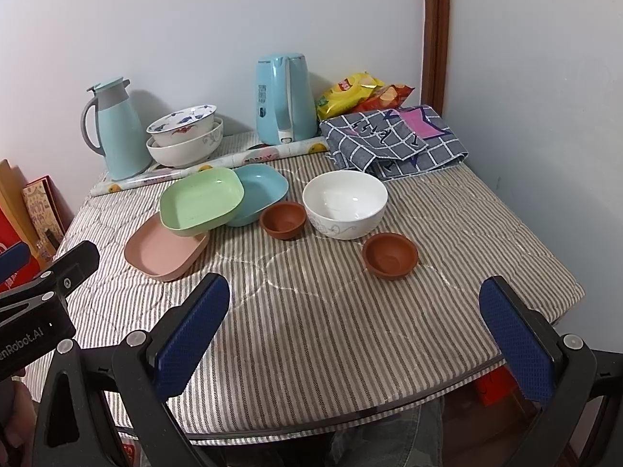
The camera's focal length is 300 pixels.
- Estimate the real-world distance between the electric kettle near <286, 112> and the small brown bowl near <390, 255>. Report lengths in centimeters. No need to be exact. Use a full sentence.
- Measured point to point, the electric kettle near <286, 112> and the small brown bowl near <390, 255> are 35 cm apart.
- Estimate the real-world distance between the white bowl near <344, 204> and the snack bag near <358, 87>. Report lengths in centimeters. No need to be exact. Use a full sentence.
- Measured point to point, the white bowl near <344, 204> and the snack bag near <358, 87> are 36 cm apart.
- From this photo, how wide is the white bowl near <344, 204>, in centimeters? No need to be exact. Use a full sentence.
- To fit around the white bowl near <344, 204>, the fingers should spread 12 cm.
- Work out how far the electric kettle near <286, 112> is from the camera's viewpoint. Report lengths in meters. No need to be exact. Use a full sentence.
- From the lens, the electric kettle near <286, 112> is about 0.57 m away.
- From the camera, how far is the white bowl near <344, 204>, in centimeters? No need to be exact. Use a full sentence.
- The camera is separated from the white bowl near <344, 204> by 47 cm.
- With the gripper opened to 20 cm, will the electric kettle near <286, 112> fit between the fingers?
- yes
